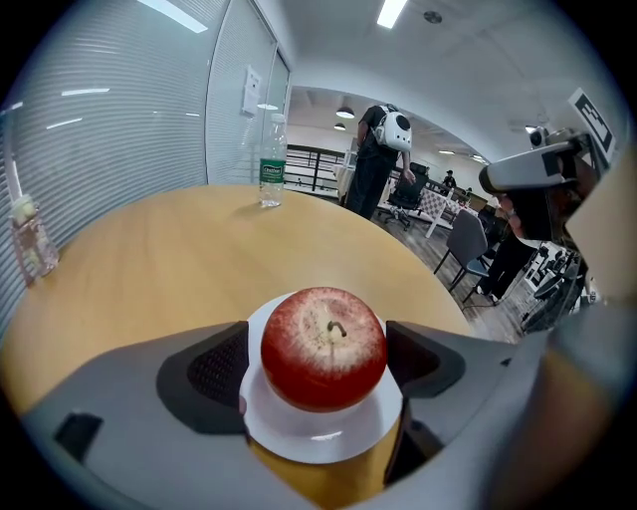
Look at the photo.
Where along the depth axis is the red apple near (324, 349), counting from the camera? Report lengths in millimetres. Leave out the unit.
75
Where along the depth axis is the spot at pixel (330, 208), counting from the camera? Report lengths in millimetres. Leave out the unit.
439
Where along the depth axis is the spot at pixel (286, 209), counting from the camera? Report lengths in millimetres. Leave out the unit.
377
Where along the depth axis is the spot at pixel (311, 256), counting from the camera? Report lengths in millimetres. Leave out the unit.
239
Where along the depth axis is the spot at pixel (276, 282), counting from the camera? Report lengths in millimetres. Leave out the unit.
185
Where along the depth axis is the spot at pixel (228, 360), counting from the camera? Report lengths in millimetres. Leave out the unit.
68
